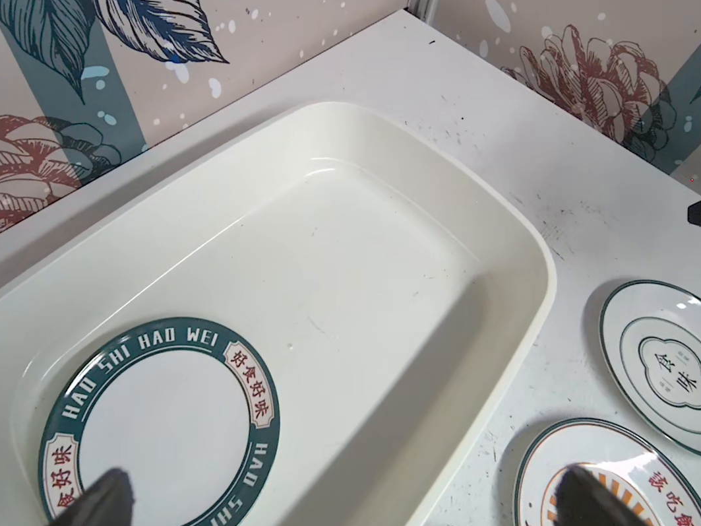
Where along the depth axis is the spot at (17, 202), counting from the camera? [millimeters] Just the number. 464
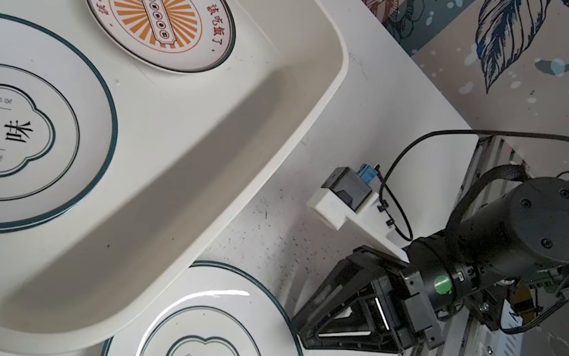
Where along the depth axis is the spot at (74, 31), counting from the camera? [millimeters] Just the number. 351
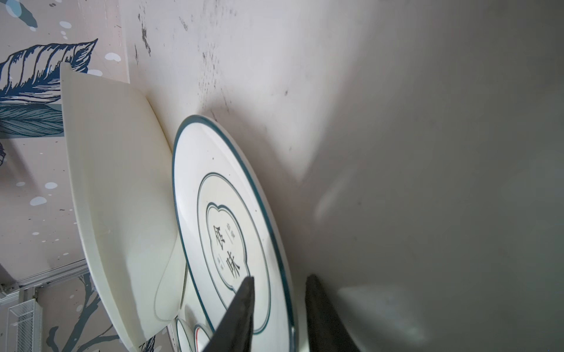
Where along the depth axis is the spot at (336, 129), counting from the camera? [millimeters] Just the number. 73
